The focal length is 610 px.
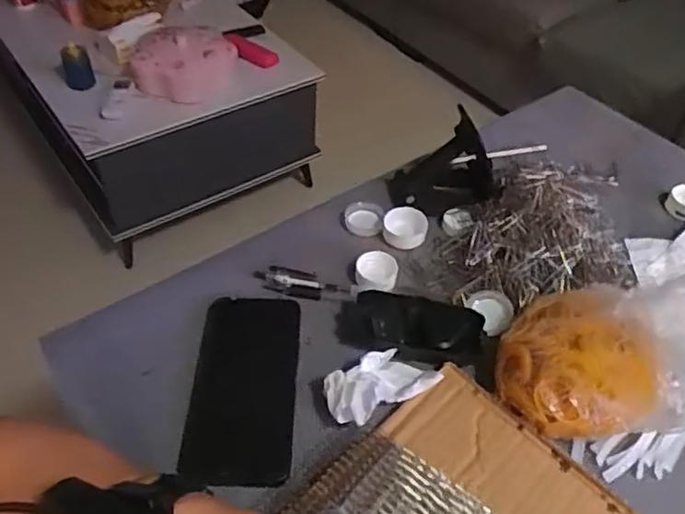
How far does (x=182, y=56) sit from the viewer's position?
52.82 inches

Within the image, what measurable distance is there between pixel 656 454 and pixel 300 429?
0.897ft

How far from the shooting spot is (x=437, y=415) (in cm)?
47.4

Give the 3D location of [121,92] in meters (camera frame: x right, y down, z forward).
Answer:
(-0.484, -0.361, 1.346)

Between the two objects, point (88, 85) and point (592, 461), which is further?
point (88, 85)

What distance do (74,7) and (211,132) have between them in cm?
54.1

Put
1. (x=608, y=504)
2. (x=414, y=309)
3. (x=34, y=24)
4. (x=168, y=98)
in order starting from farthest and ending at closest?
(x=34, y=24) → (x=168, y=98) → (x=414, y=309) → (x=608, y=504)

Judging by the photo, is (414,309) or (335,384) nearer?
(335,384)

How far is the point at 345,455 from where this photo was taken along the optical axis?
1.454ft

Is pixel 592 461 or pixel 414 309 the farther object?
pixel 414 309

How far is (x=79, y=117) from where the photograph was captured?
4.347 feet

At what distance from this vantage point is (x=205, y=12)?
1643 millimetres

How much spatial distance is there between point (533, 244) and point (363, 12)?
211.5 centimetres

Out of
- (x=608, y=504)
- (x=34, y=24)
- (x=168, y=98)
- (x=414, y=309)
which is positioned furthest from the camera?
(x=34, y=24)

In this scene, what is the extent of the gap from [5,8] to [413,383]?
161.2 centimetres

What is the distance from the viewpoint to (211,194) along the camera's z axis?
148.9 cm

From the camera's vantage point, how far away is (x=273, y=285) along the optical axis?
564 millimetres

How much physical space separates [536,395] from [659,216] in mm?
341

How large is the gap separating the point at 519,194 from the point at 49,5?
1438 mm

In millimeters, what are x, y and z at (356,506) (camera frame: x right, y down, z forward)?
(10, 168, 413)

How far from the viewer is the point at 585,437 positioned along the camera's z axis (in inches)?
18.17

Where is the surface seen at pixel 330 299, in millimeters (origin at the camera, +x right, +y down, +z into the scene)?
(-11, 39, 555)

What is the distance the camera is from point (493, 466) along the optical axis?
0.453m
